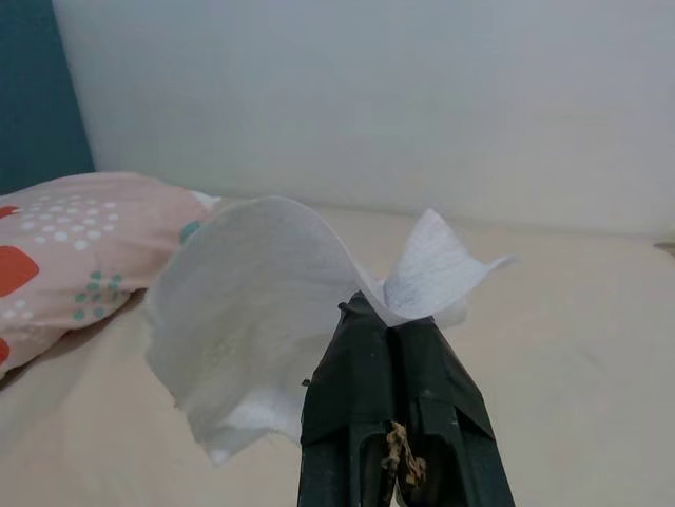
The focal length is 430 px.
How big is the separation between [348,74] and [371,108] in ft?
0.25

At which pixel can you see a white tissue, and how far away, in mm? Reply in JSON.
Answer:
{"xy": [249, 307], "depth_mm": 125}

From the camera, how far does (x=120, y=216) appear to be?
57.7 centimetres

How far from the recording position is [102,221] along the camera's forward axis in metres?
0.56

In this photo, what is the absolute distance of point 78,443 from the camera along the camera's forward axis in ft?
1.28

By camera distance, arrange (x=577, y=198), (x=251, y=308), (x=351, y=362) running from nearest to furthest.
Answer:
(x=351, y=362)
(x=251, y=308)
(x=577, y=198)

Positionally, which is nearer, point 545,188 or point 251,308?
point 251,308

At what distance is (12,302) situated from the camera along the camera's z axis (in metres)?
0.45

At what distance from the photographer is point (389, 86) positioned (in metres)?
0.81

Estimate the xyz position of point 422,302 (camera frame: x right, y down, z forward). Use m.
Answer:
(0.017, 0.011, 0.083)

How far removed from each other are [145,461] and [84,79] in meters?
0.89

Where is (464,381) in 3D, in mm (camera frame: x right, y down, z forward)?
(22, 23, 72)

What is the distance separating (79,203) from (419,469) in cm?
63.5

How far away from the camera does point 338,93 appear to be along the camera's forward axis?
83.1cm

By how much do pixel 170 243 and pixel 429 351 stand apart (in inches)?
23.62

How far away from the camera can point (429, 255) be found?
3.77 inches

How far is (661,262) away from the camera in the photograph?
722 millimetres

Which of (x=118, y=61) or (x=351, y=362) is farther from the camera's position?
(x=118, y=61)
